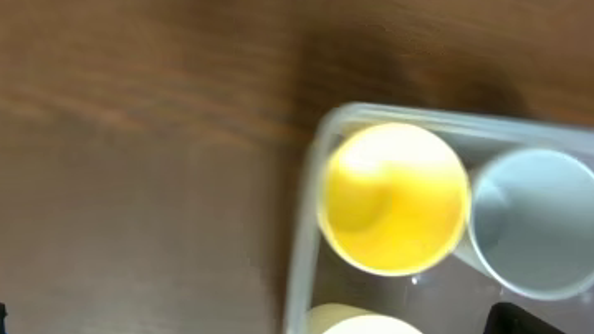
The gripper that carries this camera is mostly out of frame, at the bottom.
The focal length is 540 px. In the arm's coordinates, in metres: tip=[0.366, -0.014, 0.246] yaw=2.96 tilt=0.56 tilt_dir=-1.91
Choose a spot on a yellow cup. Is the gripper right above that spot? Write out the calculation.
Yellow cup: at (392, 209)
Spot straight below the gripper: (197, 231)
Error right in the image ≈ 0.123 m
Error up in the image ≈ 0.016 m
Image right, in the arm's axes = (cos(yaw), sin(yaw)) = (cos(2.96), sin(2.96)) = (-0.984, 0.181)
Image up, in the arm's axes = (-sin(yaw), cos(yaw)) = (-0.181, -0.984)
Move = error right · image right + error up · image up = 0.123 · (-0.984, 0.181) + 0.016 · (-0.181, -0.984) = (-0.124, 0.007) m
Goal = tip + move = (0.366, -0.014) + (-0.124, 0.007) = (0.242, -0.007) m
Length of the move = √((-0.124)² + 0.007²) = 0.124 m
Lined up (within 0.02 m)? 0.124 ≥ 0.02, so no
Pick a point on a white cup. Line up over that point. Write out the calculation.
White cup: at (540, 237)
Spot straight below the gripper: (197, 231)
Error right in the image ≈ 0.203 m
Error up in the image ≈ 0.000 m
Image right, in the arm's axes = (cos(yaw), sin(yaw)) = (cos(2.96), sin(2.96)) = (-0.984, 0.181)
Image up, in the arm's axes = (-sin(yaw), cos(yaw)) = (-0.181, -0.984)
Move = error right · image right + error up · image up = 0.203 · (-0.984, 0.181) + 0.000 · (-0.181, -0.984) = (-0.200, 0.037) m
Goal = tip + move = (0.366, -0.014) + (-0.200, 0.037) = (0.166, 0.023) m
Length of the move = √((-0.200)² + 0.037²) = 0.203 m
Lined up already (within 0.02 m)? 0.203 ≥ 0.02, so no
